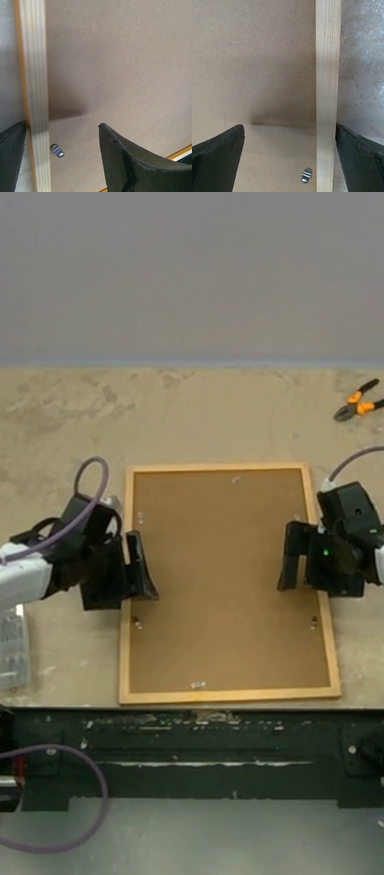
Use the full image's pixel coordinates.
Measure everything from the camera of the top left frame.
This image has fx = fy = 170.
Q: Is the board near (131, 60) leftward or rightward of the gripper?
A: Going by the photo, right.
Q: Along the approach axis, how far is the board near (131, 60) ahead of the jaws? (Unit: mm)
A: It's 60mm.
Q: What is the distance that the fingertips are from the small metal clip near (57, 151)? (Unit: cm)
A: The gap is 4.4cm.
